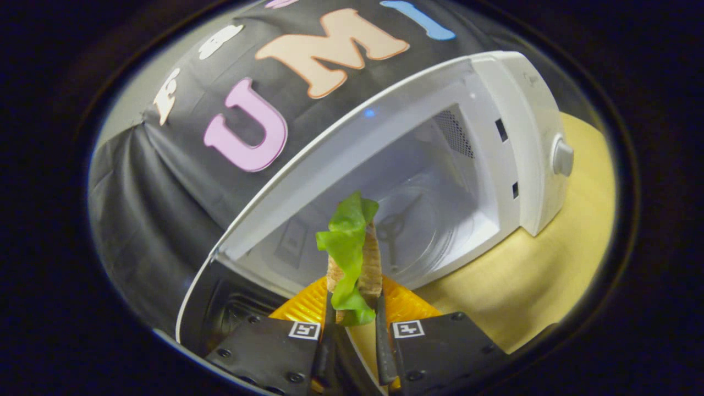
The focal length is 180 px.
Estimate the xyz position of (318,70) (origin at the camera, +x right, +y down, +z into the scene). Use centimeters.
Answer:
(-9.9, -42.5, 36.0)

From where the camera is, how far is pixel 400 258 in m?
0.255

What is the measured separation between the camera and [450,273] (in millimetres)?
220

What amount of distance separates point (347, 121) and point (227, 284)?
0.729 ft

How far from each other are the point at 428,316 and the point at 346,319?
0.163 feet

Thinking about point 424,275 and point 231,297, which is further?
point 424,275

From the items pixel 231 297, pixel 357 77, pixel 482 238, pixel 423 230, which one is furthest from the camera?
pixel 357 77

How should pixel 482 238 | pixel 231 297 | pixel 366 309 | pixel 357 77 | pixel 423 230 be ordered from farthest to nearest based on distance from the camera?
pixel 357 77 > pixel 423 230 > pixel 482 238 > pixel 231 297 > pixel 366 309

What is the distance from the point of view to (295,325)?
60 mm

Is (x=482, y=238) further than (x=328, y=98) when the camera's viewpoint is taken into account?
No

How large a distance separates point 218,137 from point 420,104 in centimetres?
60.5

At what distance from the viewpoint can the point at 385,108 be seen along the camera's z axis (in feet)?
0.286

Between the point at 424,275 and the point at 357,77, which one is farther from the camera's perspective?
the point at 357,77

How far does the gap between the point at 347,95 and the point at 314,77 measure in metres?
0.121

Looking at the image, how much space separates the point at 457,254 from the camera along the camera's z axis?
0.645 feet

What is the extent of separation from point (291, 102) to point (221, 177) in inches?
14.17

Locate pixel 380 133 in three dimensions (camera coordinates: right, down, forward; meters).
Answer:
(0.016, -0.046, 0.097)

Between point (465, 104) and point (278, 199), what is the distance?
0.154 metres

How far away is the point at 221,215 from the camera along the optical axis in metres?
0.523

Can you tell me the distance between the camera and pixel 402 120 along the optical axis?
0.302ft

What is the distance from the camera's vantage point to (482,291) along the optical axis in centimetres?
16.1

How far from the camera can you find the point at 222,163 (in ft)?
1.495

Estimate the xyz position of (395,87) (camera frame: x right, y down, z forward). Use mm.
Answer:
(24, -74, 79)
